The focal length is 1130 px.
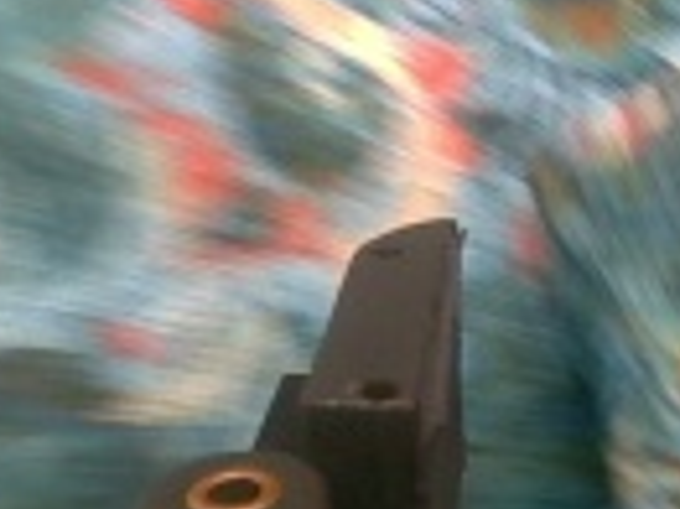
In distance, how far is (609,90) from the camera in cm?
17.3

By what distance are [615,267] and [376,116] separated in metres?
0.05

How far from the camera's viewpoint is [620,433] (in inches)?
4.90

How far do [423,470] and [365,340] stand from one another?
1.2 centimetres

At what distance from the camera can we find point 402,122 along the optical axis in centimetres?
17.0

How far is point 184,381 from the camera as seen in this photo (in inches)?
5.57

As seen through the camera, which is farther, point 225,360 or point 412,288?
point 225,360

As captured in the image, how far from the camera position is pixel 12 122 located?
168mm

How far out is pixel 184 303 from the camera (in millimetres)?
150

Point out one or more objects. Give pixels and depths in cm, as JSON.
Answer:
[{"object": "cloth", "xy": [64, 116], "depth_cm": 16.9}]

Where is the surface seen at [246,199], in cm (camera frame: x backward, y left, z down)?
(-16.1, 1.2, -0.8)

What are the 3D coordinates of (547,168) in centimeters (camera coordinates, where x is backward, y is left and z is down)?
(-15.9, -3.0, -1.2)

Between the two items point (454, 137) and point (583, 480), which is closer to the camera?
point (583, 480)

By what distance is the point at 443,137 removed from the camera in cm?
16.8

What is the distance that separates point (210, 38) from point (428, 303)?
0.332ft

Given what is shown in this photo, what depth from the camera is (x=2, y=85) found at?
0.565ft

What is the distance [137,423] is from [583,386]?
0.05 m

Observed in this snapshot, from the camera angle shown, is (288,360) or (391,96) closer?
(288,360)
